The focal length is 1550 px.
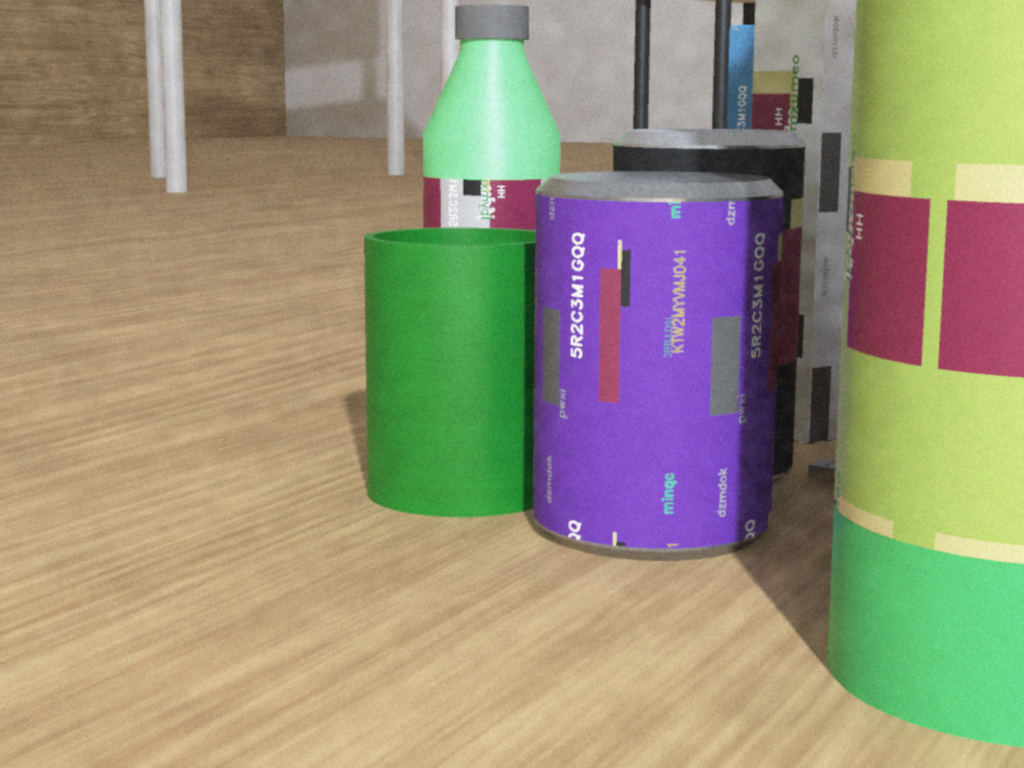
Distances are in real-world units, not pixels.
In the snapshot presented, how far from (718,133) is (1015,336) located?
21.3 cm

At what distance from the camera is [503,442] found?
500mm

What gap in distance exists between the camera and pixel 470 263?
1.596ft

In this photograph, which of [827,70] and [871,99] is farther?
[827,70]

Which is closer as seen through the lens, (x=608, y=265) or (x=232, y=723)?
(x=232, y=723)

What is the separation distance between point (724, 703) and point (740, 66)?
1.377ft

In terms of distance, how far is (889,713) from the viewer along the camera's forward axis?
34.4 centimetres

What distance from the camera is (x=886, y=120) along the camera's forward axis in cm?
32.9

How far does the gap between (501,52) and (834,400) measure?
0.191 metres

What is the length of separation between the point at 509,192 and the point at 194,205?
129.7cm

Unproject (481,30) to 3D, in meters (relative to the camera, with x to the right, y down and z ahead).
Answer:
(-0.012, -0.141, 0.619)

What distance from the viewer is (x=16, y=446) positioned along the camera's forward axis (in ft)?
1.962

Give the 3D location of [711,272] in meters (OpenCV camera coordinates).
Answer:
(0.056, -0.031, 0.438)

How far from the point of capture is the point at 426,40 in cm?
444.3

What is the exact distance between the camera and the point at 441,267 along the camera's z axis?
487 mm

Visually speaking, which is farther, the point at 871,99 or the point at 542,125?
the point at 542,125

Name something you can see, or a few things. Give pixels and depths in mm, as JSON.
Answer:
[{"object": "can", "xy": [656, 361], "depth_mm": 441}]

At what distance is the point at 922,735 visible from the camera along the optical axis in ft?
1.092
